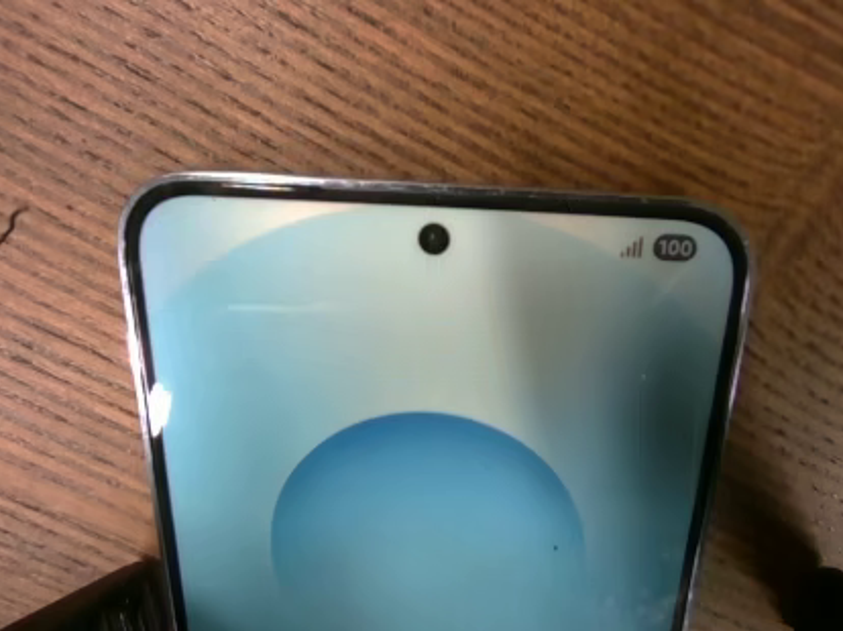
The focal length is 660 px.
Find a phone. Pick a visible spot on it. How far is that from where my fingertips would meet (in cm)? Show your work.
Where the fingertips would meet: at (483, 601), depth: about 9.5 cm
Phone: at (436, 355), depth: about 8.4 cm
Ahead = object depth - fingertip depth = 8.4 - 9.5 = -1.1 cm
Right of the fingertips: about -0.6 cm
Down from the fingertips: about -3.5 cm
Total distance = sqrt(ahead^2 + right^2 + down^2) = sqrt((-1.1)^2 + (-0.6)^2 + (-3.5)^2) = 3.7 cm
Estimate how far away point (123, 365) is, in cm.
8.7
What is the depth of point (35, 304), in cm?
8.4
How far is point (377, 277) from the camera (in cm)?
8.1
